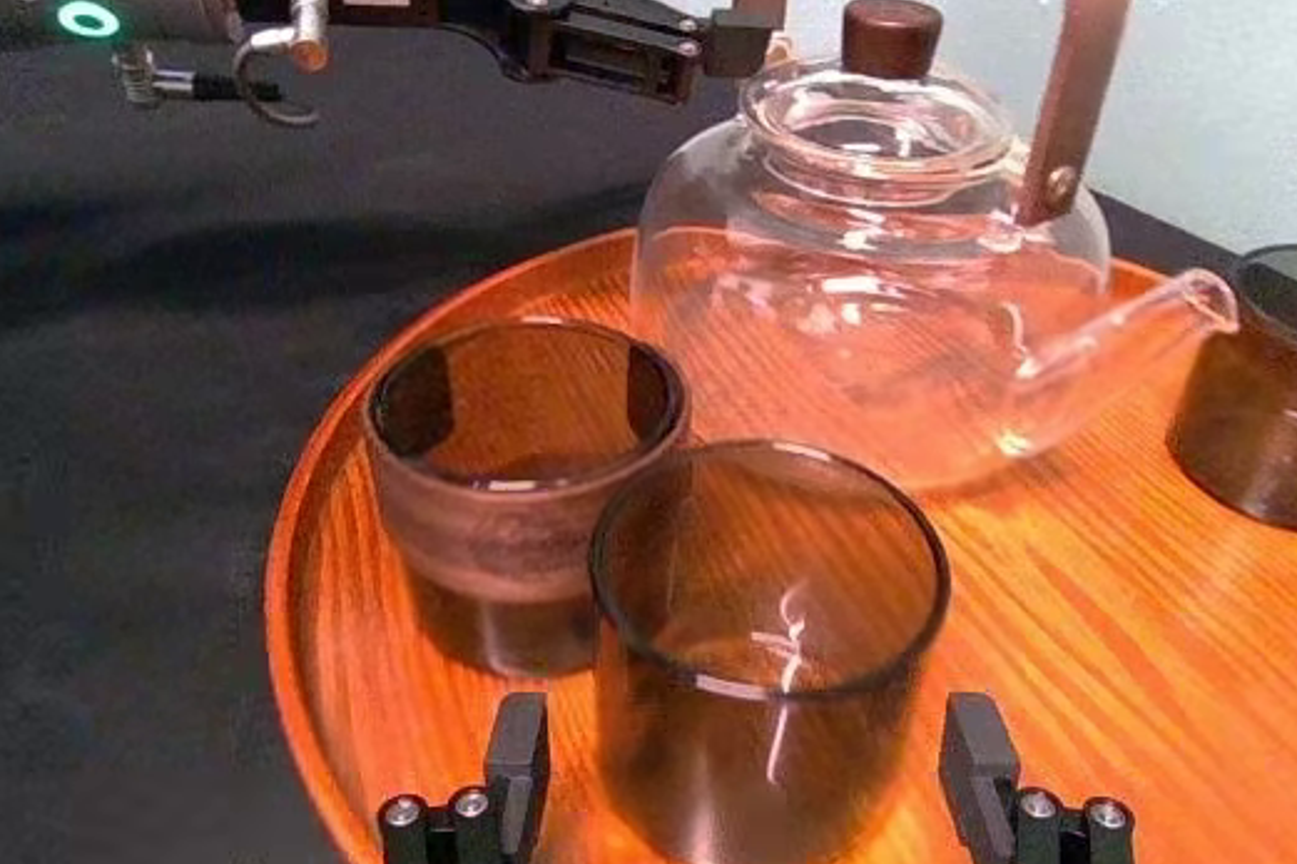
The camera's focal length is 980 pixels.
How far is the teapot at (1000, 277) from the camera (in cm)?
27.0
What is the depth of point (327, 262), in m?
0.41
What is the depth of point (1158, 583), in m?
0.26
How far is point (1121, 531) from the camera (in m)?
0.28
